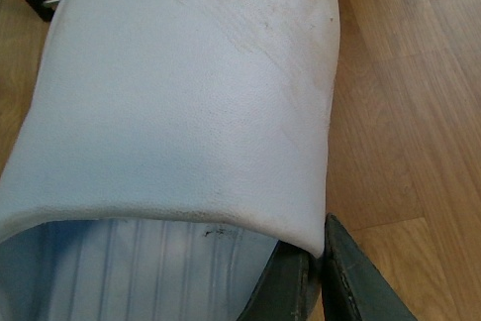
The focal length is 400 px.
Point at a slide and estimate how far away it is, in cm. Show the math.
Location: (184, 83)
Endpoints: (23, 123), (326, 147)
Span in pixels = √((326 − 23)² + (147 − 123)²) = 304 px
Real span ≈ 6.9 cm
Distance = focal length × real span / span in pixels = 400 × 6.9 / 304 = 9.1 cm
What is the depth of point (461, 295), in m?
0.440
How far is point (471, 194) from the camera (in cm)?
49.1
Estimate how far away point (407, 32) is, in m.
0.600
